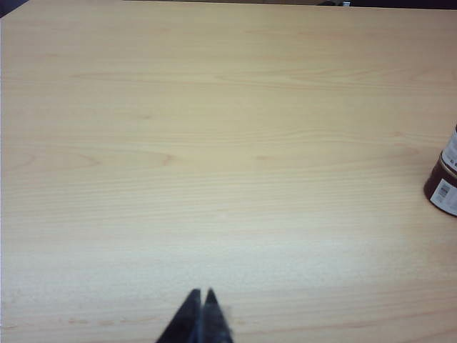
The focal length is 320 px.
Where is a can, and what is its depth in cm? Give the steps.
Location: (440, 187)
Opposite edges: (440, 156), (440, 209)
Span in pixels = 209 - 156 = 53 px
True span ~ 4.5 cm
Depth = focal length * true span / span in pixels = 320 * 4.5 / 53 = 27.2 cm
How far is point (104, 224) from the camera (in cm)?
25.8
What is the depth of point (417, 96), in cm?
45.5
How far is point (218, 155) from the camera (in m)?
0.333
